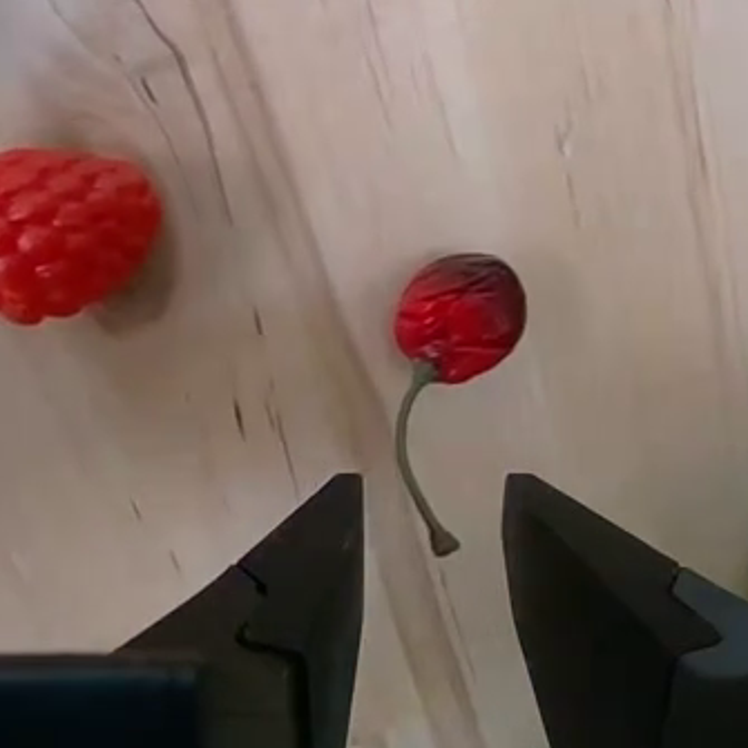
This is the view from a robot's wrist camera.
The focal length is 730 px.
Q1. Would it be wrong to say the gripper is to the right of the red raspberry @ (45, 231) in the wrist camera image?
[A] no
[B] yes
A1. A

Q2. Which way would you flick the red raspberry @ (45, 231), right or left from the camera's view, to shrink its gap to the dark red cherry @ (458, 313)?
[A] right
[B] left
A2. A

